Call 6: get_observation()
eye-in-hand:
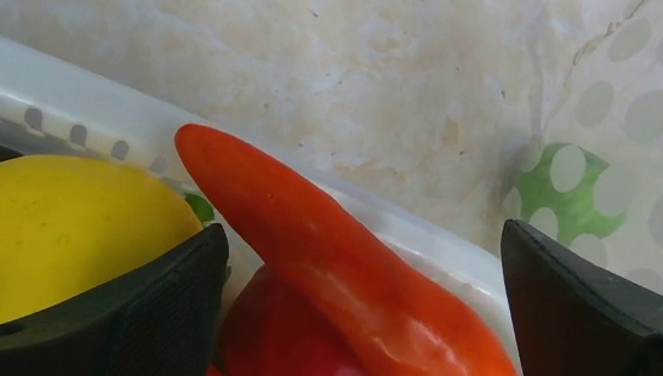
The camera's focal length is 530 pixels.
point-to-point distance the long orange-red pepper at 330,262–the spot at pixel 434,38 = 257 mm
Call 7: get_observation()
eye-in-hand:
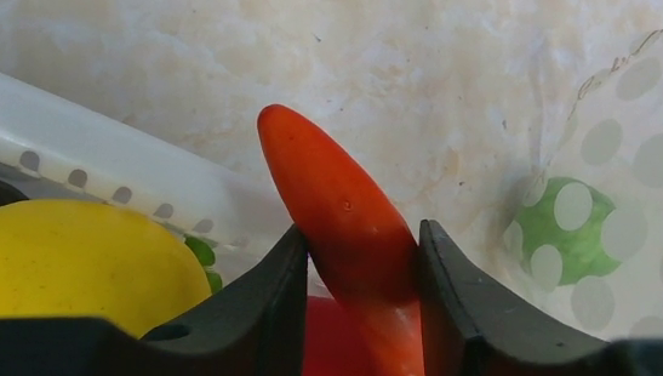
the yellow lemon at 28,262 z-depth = 115 mm
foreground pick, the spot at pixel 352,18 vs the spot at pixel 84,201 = the spot at pixel 84,201
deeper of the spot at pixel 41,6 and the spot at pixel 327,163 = the spot at pixel 41,6
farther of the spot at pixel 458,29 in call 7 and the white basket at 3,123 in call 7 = the spot at pixel 458,29 in call 7
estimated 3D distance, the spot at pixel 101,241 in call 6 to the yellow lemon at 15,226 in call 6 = 18 mm
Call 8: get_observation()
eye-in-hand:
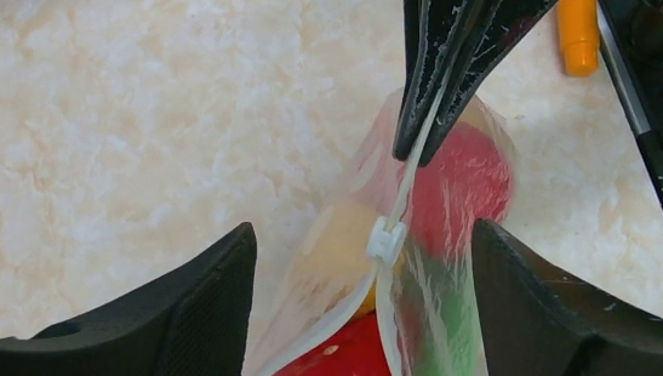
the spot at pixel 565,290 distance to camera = 93 mm
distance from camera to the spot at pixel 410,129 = 168 mm
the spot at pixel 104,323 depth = 82 mm
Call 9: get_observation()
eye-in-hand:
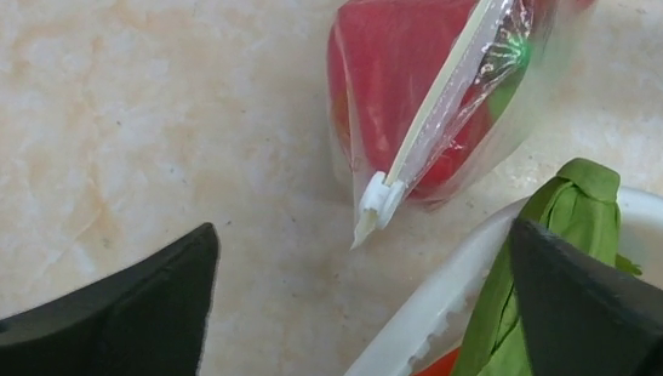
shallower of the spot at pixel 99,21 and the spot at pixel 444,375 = the spot at pixel 444,375
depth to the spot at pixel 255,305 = 362 mm
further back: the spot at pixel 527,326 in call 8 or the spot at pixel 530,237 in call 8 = the spot at pixel 530,237 in call 8
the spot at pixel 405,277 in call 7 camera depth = 137 mm
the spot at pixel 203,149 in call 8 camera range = 484 mm
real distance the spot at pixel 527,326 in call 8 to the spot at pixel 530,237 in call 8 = 335 mm
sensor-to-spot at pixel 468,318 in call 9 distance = 224 mm
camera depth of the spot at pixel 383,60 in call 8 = 475 mm
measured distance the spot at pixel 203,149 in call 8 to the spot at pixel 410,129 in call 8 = 347 mm
